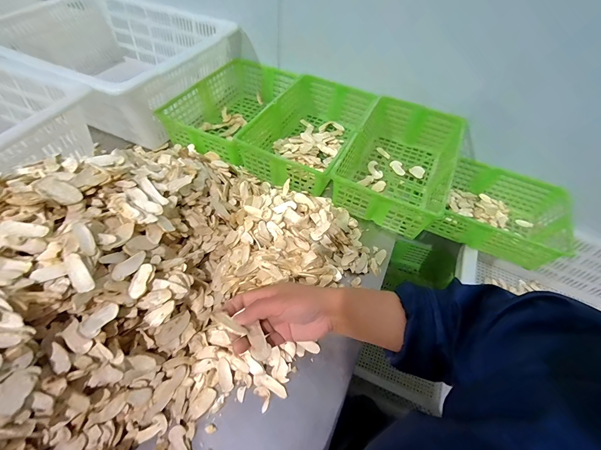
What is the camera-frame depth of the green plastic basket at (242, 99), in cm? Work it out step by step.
Edge pixels: (155, 114), (297, 74)
Actual span across the view ~ 38.9 cm
Span in pixels = sqrt((297 - 155)**2 + (114 - 74)**2) = 148 px
Focal length ~ 280 px
Depth = focal length * actual span / span in pixels = 280 * 38.9 / 148 = 73.6 cm
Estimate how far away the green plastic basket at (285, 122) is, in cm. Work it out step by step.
Edge pixels: (329, 81), (269, 182)
Actual span across the view ~ 28.5 cm
Span in pixels = sqrt((329 - 269)**2 + (182 - 81)**2) = 117 px
Depth = focal length * actual span / span in pixels = 280 * 28.5 / 117 = 68.2 cm
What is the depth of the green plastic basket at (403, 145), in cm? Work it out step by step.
Edge pixels: (416, 104), (379, 226)
Actual span across the view ~ 28.9 cm
Span in pixels = sqrt((416 - 379)**2 + (226 - 104)**2) = 127 px
Depth = focal length * actual span / span in pixels = 280 * 28.9 / 127 = 63.7 cm
